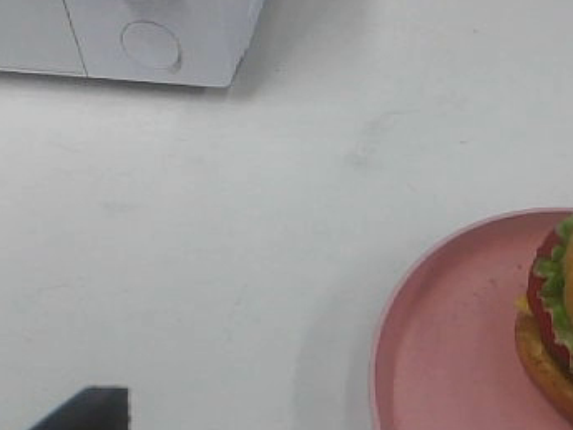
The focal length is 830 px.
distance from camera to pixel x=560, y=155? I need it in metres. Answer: approx. 0.500 m
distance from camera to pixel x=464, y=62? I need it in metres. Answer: approx. 0.566 m
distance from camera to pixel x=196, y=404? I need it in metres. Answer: approx. 0.398 m
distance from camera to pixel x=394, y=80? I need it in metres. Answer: approx. 0.556 m
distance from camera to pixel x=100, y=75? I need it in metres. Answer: approx. 0.542 m
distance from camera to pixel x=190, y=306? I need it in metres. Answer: approx. 0.438 m
